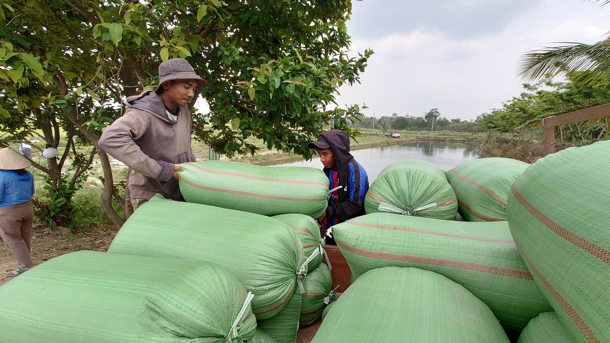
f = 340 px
Question: Please estimate the real-world length of the green woven sack @ (x=447, y=259), taking its longest visible dimension. A rough figure will do.
Answer: 0.9 meters.

Question: From the image, estimate how long the gray bucket hat @ (x=177, y=72) really is. A rough figure will do.
Answer: 0.3 meters.

Question: Along the viewing direction, how far away is the white plastic string @ (x=239, y=316)? A rough figure will do.
Answer: 1.2 meters.

Question: i need the depth for the gray bucket hat @ (x=177, y=72)
A rough figure will do.
Answer: 1.9 meters.

